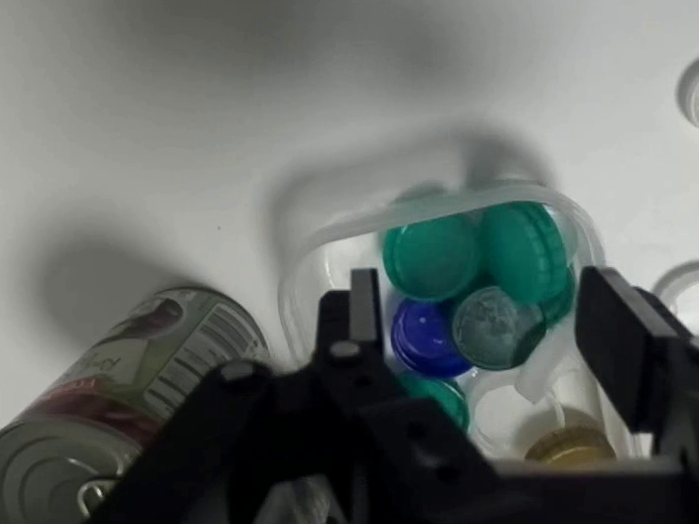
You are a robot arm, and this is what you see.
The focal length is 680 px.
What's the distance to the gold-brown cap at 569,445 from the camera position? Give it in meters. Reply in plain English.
Looks like 0.286 m.

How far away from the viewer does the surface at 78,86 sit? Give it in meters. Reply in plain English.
0.282 m from the camera.

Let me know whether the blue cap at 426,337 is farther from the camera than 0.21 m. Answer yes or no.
Yes

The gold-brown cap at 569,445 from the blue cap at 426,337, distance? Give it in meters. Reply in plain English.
About 0.075 m apart.

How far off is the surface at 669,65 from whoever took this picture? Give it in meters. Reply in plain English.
Looks like 0.247 m.

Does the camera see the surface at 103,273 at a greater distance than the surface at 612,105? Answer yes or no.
Yes

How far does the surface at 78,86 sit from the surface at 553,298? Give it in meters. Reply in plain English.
roughly 0.209 m

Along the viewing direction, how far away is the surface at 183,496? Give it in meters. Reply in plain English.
I'd say 0.091 m.

